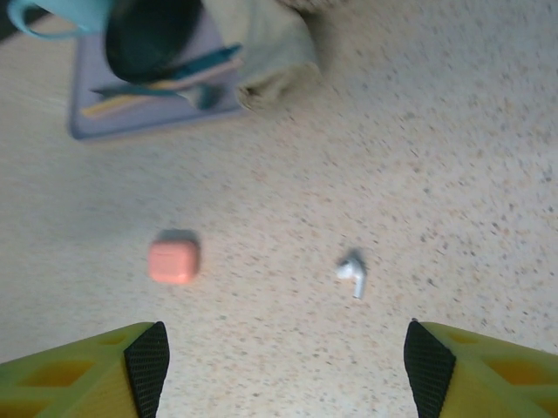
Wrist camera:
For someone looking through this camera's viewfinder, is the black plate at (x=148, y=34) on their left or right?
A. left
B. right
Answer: A.
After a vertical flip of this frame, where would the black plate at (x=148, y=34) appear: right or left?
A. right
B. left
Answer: B.
